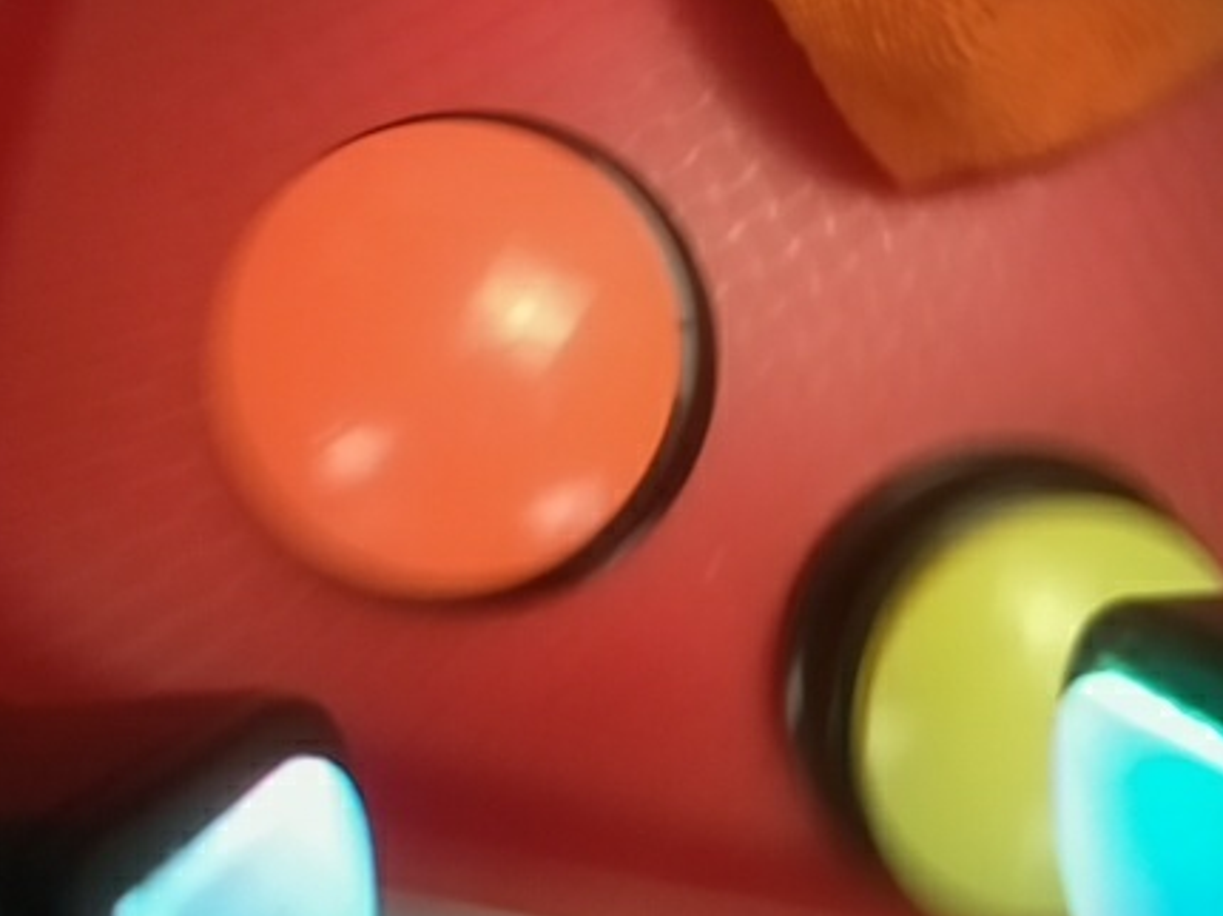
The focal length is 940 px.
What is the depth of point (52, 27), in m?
0.160
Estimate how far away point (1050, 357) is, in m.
0.182
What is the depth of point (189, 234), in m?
0.165
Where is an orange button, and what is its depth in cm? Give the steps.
Pixel: (462, 339)
Edge pixels: (211, 357), (706, 357)
Span in pixels = 706 - 211 = 495 px
Actual span ≈ 7.4 cm
Depth = focal length * actual span / span in pixels = 940 * 7.4 / 495 = 14.1 cm
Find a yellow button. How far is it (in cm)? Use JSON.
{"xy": [974, 641], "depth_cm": 14.6}
